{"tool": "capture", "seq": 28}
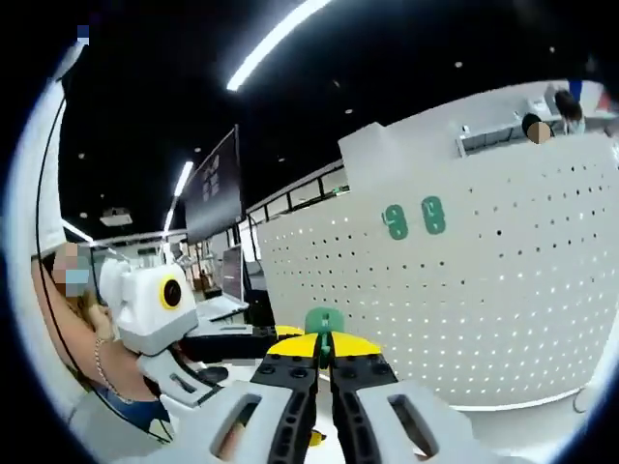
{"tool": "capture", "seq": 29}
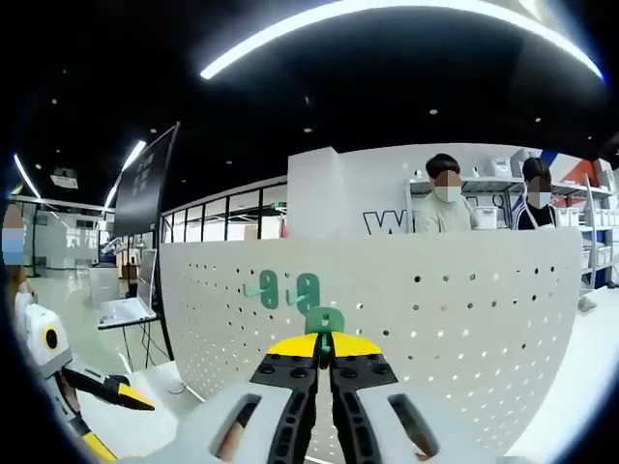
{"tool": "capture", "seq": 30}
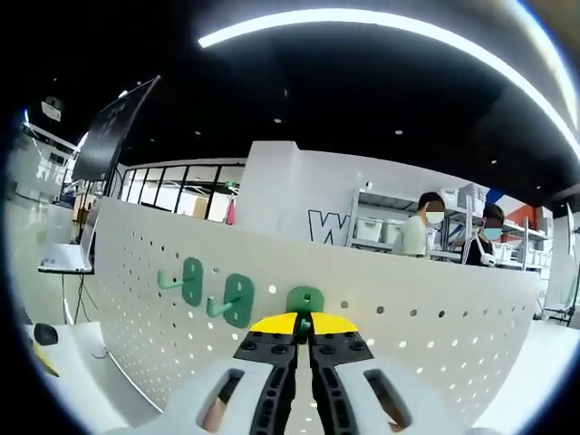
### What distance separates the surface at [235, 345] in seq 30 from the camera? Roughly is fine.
About 5 inches.

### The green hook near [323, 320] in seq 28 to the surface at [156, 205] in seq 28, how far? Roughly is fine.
Just about 201 inches.

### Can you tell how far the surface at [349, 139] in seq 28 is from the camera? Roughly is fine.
Around 112 inches.

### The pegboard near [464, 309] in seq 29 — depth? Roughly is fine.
5 inches or so.

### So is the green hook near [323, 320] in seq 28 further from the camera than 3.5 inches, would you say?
yes

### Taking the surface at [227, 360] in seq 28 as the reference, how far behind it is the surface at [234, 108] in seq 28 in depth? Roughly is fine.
Roughly 73 inches.

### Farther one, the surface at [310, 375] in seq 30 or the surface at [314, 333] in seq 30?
It would be the surface at [310, 375] in seq 30.

